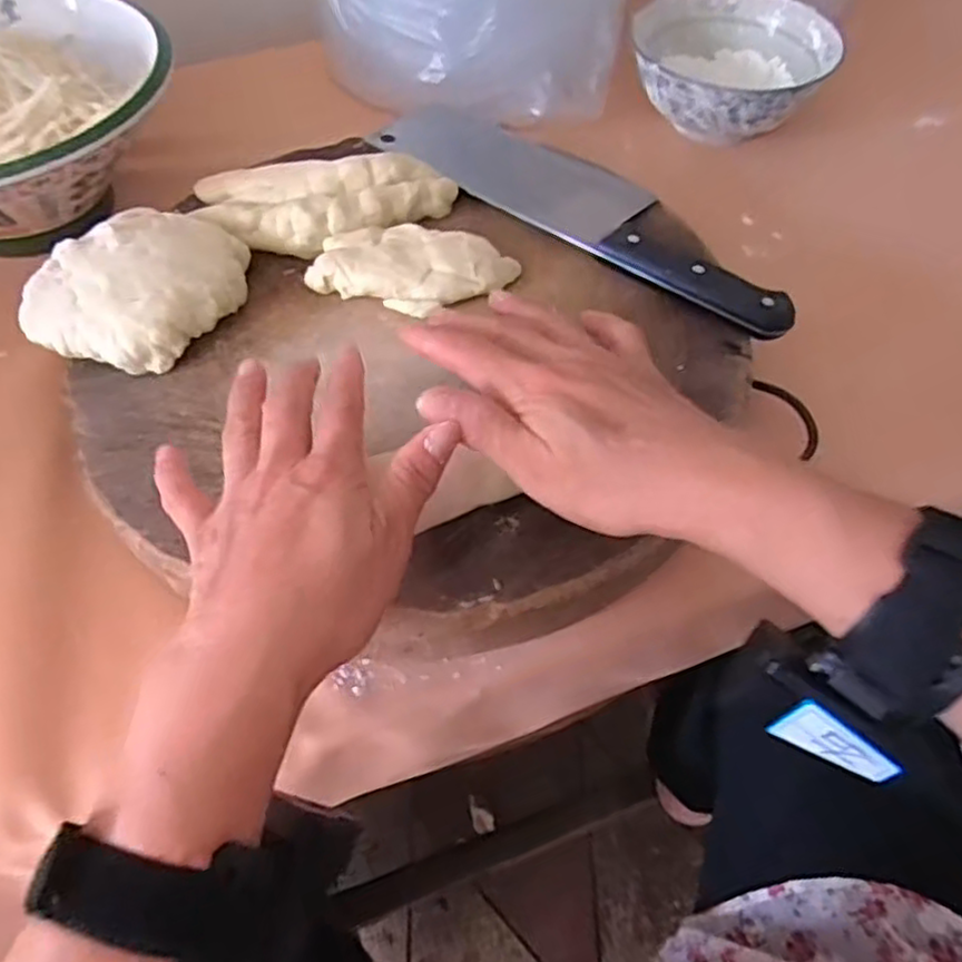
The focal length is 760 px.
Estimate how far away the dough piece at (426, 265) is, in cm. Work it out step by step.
Edge pixels: (321, 251), (516, 280)
Physical size parallel to the image plane ≈ 11.0 cm
Size in pixels = √((516 - 321)² + (280 - 251)²) = 197 px
Depth = focal length × physical size / size in pixels = 760 × 11.0 / 197 = 42.4 cm
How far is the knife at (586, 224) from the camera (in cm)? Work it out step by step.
Edge pixels: (405, 116), (794, 310)
Physical size parallel to the image plane ≈ 26.4 cm
Size in pixels = √((794 - 405)² + (310 - 116)²) = 435 px
Depth = focal length × physical size / size in pixels = 760 × 26.4 / 435 = 46.1 cm
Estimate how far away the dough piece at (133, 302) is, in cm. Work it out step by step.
Edge pixels: (21, 293), (247, 293)
Physical size parallel to the image plane ≈ 12.0 cm
Size in pixels = 247 - 21 = 226 px
Depth = focal length × physical size / size in pixels = 760 × 12.0 / 226 = 40.4 cm
